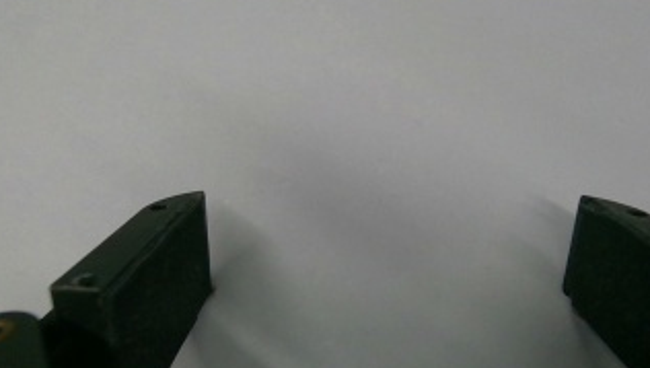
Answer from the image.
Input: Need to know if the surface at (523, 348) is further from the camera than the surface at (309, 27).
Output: no
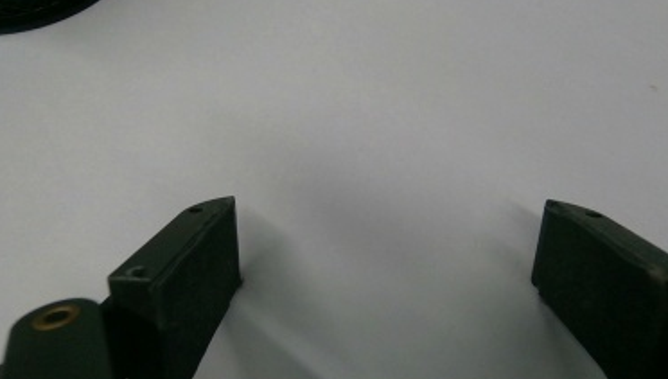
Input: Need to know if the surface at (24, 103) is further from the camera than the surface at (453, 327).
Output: yes
